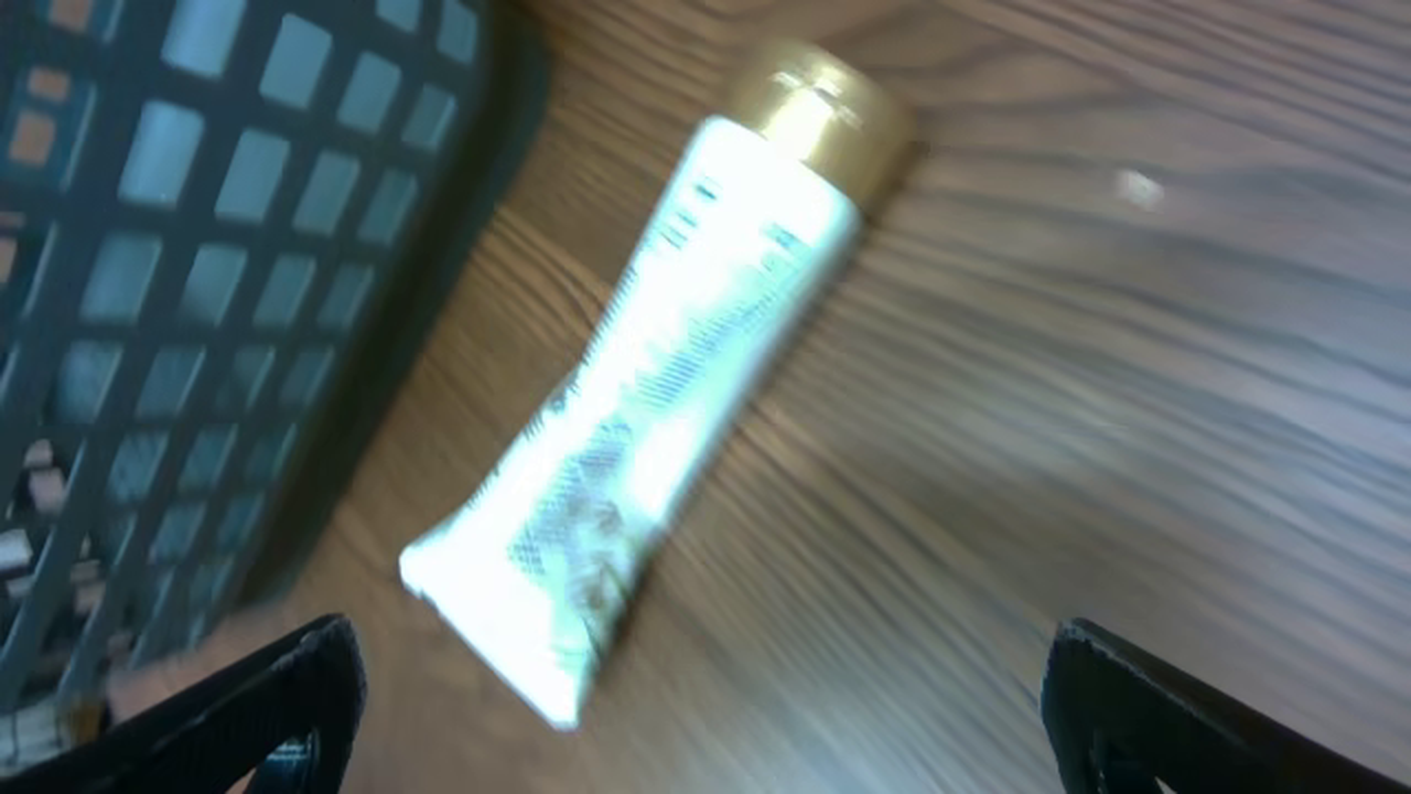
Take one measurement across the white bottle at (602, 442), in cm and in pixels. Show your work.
Actual size ≈ 20.7 cm
Opposite edges: (481, 652), (825, 57)
Size in the image = sqrt((825 - 481)^2 + (652 - 57)^2) = 687 px
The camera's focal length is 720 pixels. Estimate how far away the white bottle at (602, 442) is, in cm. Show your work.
Depth = focal length * actual size / size in the image = 720 * 20.7 / 687 = 21.7 cm
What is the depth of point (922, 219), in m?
0.202
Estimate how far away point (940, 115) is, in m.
0.200
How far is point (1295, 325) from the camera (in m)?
0.159
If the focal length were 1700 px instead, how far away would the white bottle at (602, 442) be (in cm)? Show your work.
Depth = focal length * actual size / size in the image = 1700 * 20.7 / 687 = 51.2 cm
